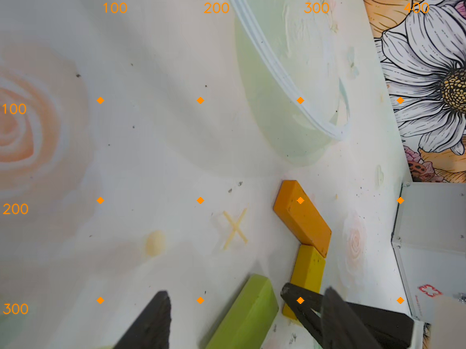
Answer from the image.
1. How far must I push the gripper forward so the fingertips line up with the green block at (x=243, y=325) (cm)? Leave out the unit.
4.8
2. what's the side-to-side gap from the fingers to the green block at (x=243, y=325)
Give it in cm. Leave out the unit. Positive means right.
-0.4
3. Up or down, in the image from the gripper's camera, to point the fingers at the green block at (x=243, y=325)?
down
